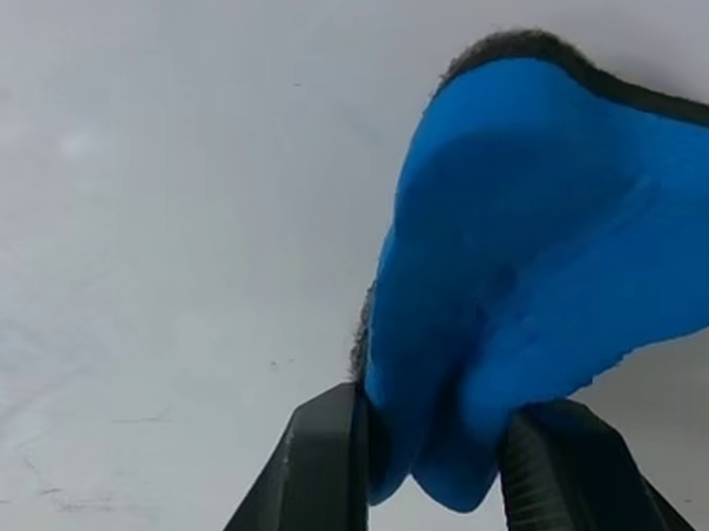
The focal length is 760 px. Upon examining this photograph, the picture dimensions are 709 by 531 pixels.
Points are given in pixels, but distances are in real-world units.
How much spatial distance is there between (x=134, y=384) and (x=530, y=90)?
3.61 inches

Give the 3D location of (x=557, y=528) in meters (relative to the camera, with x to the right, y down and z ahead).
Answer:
(0.019, 0.025, 0.071)

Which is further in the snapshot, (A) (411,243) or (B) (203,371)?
(B) (203,371)

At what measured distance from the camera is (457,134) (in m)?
0.07

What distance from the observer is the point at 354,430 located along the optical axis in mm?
79

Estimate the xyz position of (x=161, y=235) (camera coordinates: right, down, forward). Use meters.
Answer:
(-0.029, -0.004, 0.112)

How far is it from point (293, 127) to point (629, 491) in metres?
0.06

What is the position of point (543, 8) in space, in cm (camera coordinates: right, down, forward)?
(2.0, -2.6, 8.0)

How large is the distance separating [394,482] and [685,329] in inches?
1.51

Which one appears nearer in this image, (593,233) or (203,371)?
(593,233)

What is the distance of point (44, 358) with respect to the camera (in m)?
0.14

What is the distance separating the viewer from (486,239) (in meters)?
0.08

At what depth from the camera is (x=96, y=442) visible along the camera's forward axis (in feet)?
0.50

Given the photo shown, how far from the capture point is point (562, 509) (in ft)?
0.23

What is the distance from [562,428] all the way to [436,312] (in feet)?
0.06

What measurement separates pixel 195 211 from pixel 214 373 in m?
0.03

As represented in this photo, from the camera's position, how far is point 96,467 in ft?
0.53

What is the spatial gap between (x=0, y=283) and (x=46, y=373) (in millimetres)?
22

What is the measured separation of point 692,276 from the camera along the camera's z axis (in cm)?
7.5

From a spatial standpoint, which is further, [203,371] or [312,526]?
[203,371]

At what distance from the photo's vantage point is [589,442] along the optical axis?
7.5cm
